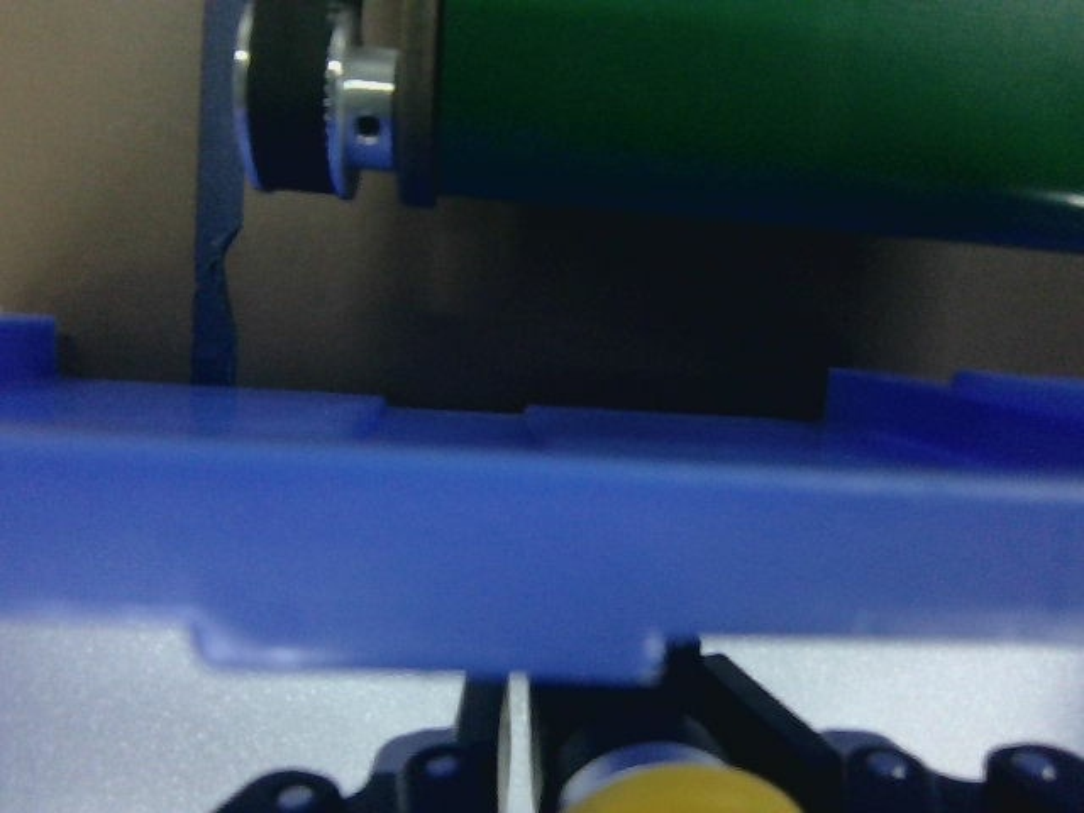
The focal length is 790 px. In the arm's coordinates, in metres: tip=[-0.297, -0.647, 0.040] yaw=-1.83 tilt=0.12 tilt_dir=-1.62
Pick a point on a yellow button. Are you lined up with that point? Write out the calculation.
Yellow button: at (668, 788)
Where the gripper would land: (578, 630)
Offset right in the image ≈ -0.004 m
Offset up in the image ≈ 0.018 m, after correcting for the viewing angle (in raw pixels, the point is below the landing spot)
Image right, in the arm's axes = (cos(yaw), sin(yaw)) = (cos(-1.83), sin(-1.83)) = (-0.256, -0.967)
Image up, in the arm's axes = (-sin(yaw), cos(yaw)) = (0.967, -0.256)
Move = offset right × image right + offset up × image up = -0.004 × (-0.256, -0.967) + 0.018 × (0.967, -0.256) = (0.018, -0.001) m
Goal = tip + move = (-0.297, -0.647) + (0.018, -0.001) = (-0.279, -0.648) m
Length of the move = √(0.018² + (-0.001)²) = 0.018 m
Lined up (within 0.02 m)? 0.018 < 0.02, so yes
